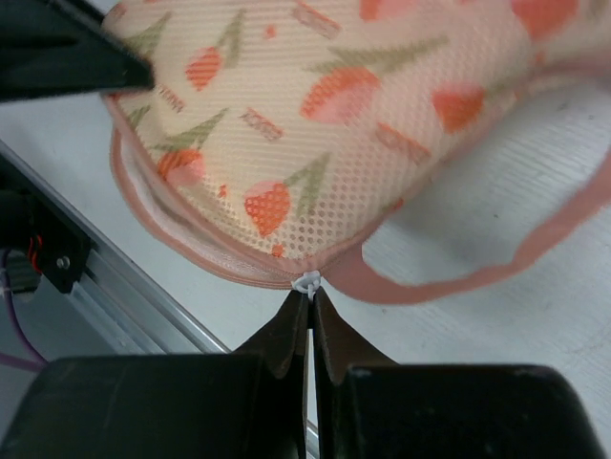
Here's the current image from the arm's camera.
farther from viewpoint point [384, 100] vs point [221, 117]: point [221, 117]
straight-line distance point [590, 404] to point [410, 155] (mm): 187
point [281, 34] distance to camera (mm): 149
